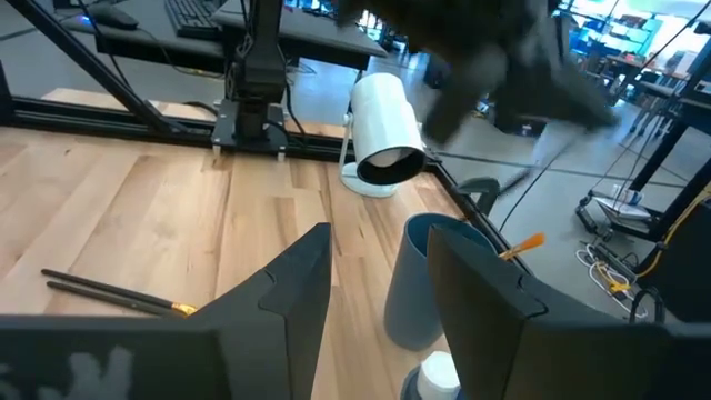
Prompt: Which one's further back, the spot at pixel (343, 252) or the spot at pixel (607, 268)?
Response: The spot at pixel (607, 268)

Prompt: Is the spot at pixel (478, 265) or the spot at pixel (334, 192) the nearer one?
Response: The spot at pixel (478, 265)

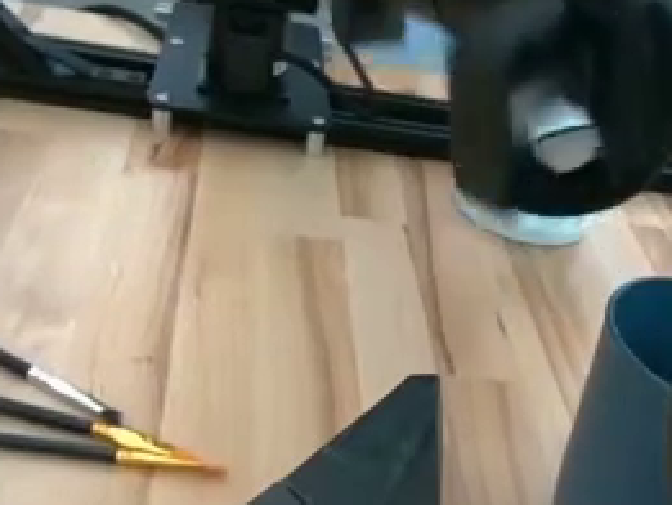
Prompt: Which one's further back, the spot at pixel (227, 3) or the spot at pixel (117, 256)?
Response: The spot at pixel (227, 3)

Prompt: Is the spot at pixel (513, 318) or the spot at pixel (565, 184) the nearer one?
Response: The spot at pixel (565, 184)

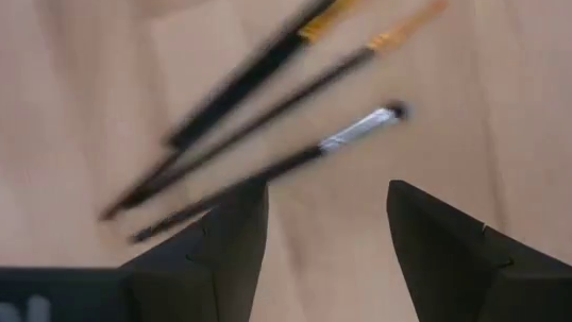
Prompt: Which one's further back, the spot at pixel (249, 234) or the spot at pixel (429, 34)?
Response: The spot at pixel (429, 34)

Prompt: Is the spot at pixel (82, 155) or the spot at pixel (411, 271) the nearer one?
Response: The spot at pixel (411, 271)

